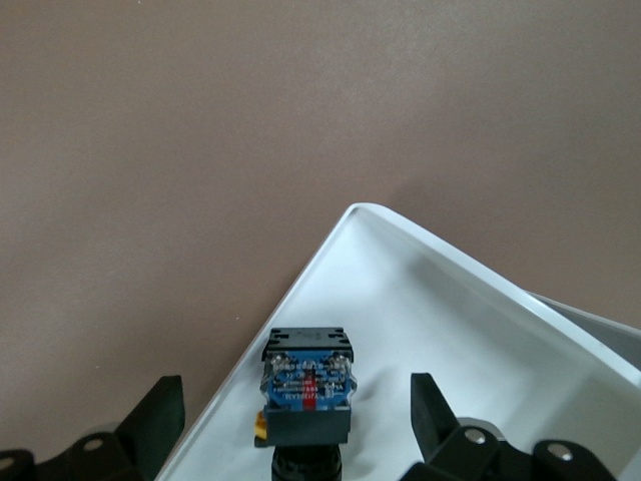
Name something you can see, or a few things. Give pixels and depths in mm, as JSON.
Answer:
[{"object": "button", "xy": [306, 386], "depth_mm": 144}]

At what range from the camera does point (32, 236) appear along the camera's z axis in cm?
23.7

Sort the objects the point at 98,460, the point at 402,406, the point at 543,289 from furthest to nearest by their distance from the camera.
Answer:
the point at 543,289
the point at 402,406
the point at 98,460

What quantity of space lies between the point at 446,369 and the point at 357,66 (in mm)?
184

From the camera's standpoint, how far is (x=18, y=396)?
0.803 ft

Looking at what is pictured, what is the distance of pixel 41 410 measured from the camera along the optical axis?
246mm

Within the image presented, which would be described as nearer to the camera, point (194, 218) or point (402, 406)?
point (402, 406)

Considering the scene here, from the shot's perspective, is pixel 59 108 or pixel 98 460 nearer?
pixel 98 460

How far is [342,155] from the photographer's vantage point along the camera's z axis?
24.6cm

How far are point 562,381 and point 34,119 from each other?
0.322 meters

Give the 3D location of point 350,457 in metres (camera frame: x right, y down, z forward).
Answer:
(0.012, 0.100, 0.178)

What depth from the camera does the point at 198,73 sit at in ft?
0.774

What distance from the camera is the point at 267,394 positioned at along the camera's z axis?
144 mm

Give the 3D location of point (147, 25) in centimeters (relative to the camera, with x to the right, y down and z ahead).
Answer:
(-10.6, -13.0, 23.1)

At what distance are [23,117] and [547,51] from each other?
33.0 centimetres

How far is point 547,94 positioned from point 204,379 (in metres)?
0.291

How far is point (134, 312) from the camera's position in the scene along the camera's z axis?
0.245m

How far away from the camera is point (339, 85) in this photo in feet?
0.795
